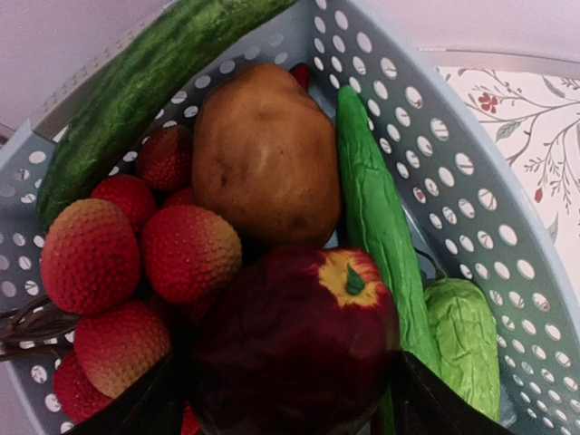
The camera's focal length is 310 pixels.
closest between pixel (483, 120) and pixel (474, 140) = pixel (474, 140)
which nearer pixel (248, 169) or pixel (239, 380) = pixel (239, 380)
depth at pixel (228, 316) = 8.2 centimetres
